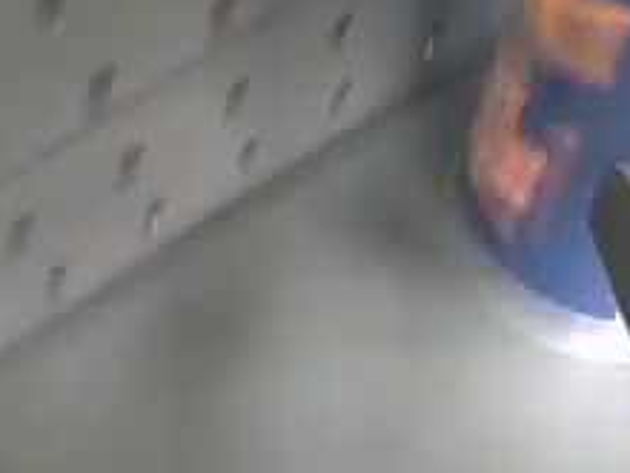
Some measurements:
What is the distance between the camera and pixel x=7, y=282?
[1] 17 centimetres
[2] 28 centimetres
Answer: 1
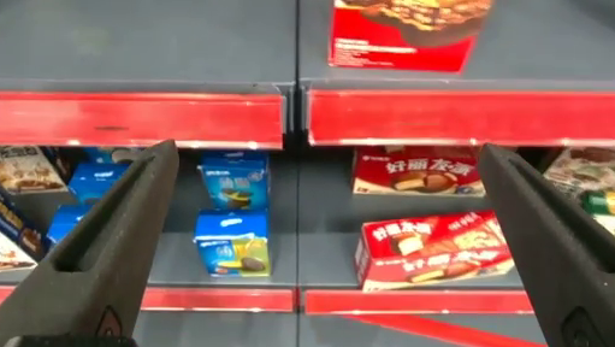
What is the distance between the camera and pixel x=411, y=215?
[1] 70 centimetres
[2] 147 centimetres
Answer: 1
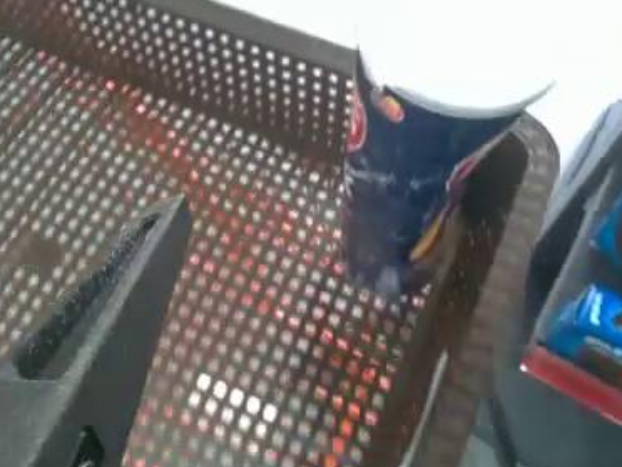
What is the distance between the camera and pixel x=246, y=424?
[1] 59 centimetres
[2] 19 centimetres
[3] 33 centimetres
[4] 105 centimetres
Answer: 3
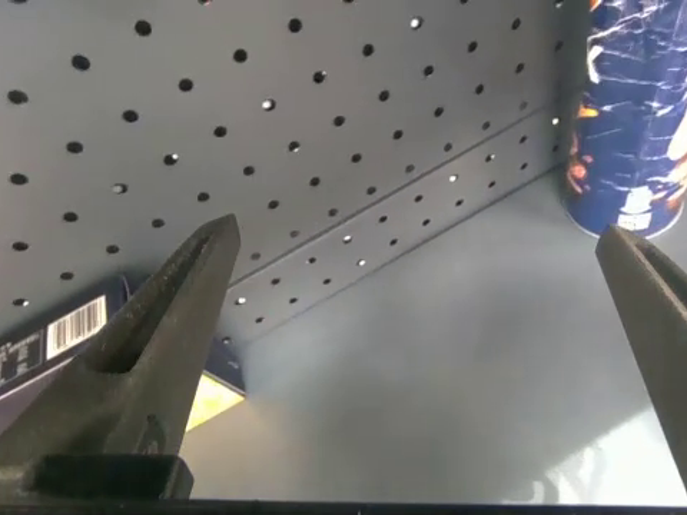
What is the distance between the camera and pixel x=422, y=76?
[1] 23 centimetres
[2] 16 centimetres
Answer: 1
